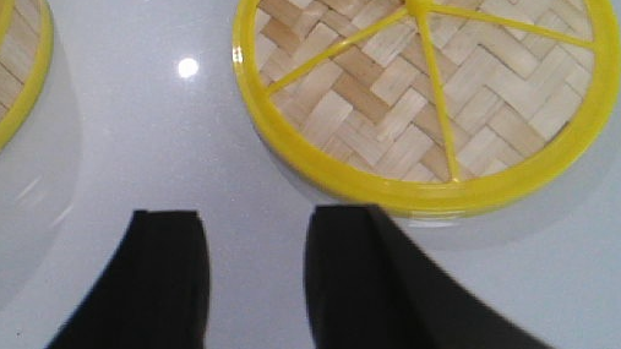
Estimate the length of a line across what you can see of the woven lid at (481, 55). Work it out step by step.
Physical size ≈ 21.7 cm
Edge pixels: (234, 39), (619, 64)
Size in pixels = sqrt((619 - 234)^2 + (64 - 39)^2) = 386 px
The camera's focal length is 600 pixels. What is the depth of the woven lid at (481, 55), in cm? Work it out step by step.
Depth = focal length * physical size / size in pixels = 600 * 21.7 / 386 = 33.7 cm
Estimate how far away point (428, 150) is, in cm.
31.9
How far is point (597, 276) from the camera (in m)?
0.30
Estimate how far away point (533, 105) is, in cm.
32.2
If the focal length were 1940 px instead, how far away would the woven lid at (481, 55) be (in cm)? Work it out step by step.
Depth = focal length * physical size / size in pixels = 1940 * 21.7 / 386 = 109.1 cm
